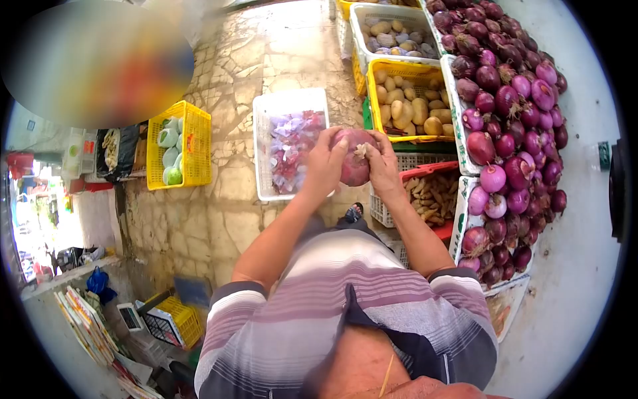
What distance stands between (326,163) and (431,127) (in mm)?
744

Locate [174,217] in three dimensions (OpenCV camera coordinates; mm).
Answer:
(-1245, 229, 1495)

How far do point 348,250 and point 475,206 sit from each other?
456mm

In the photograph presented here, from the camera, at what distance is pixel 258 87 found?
1357 mm

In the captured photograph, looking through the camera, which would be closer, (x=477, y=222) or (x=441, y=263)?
(x=441, y=263)

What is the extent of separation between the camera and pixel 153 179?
112.3cm

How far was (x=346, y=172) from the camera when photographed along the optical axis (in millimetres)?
397

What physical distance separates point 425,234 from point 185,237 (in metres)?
1.792

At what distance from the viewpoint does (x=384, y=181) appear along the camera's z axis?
36.1 cm

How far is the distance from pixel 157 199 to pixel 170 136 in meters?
0.664

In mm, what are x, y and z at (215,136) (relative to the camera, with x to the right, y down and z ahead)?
(-774, -434, 1412)

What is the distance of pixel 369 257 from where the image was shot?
0.341 m

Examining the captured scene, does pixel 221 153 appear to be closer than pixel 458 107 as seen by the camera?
No

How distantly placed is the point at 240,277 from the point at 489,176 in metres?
0.682

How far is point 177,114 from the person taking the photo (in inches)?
48.61

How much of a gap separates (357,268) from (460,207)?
0.472m

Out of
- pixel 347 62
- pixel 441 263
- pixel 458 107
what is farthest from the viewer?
pixel 347 62

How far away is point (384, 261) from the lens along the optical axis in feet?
1.141

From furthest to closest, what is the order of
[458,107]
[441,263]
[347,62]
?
[347,62] → [458,107] → [441,263]

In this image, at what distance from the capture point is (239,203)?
1.411 m

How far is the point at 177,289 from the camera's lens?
1508 mm

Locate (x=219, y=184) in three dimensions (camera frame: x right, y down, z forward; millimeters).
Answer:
(-718, -60, 1418)
